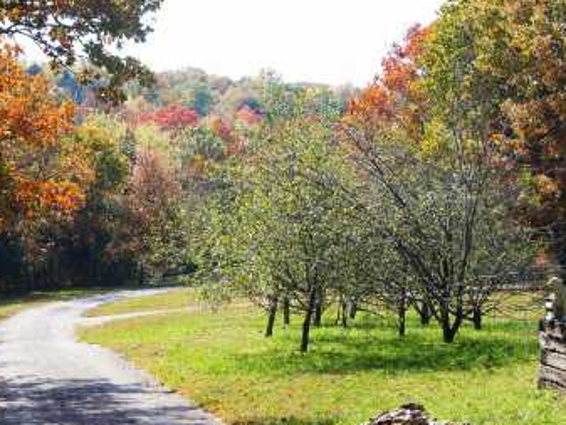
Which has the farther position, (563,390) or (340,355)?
(340,355)

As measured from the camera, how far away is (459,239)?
2483cm

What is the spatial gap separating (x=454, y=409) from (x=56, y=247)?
66129mm

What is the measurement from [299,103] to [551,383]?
12.8 m

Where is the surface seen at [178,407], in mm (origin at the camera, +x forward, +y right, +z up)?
(18584, -2126, -3972)

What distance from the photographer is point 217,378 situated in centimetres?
2157

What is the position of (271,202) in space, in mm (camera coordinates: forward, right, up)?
(24644, -323, 271)

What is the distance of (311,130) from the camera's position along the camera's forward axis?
26.7 m

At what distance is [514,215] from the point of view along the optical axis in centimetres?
3343

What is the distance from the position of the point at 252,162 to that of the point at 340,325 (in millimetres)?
8175

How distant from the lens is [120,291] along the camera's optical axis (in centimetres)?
7101

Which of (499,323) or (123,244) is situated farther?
(123,244)

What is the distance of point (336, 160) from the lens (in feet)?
85.4

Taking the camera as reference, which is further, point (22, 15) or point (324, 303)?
point (324, 303)

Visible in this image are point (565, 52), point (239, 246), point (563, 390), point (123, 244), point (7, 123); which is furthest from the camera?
point (123, 244)

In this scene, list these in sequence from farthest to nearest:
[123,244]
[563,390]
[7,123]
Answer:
[123,244], [7,123], [563,390]

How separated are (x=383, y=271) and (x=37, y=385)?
9.45 m

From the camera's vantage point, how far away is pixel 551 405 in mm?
14230

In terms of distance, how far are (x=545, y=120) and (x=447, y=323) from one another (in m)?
20.8

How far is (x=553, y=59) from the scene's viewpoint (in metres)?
40.9

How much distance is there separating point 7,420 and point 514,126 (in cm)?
2968

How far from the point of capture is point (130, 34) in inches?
687

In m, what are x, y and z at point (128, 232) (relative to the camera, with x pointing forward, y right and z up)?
(78.51, -13.37, -1.75)
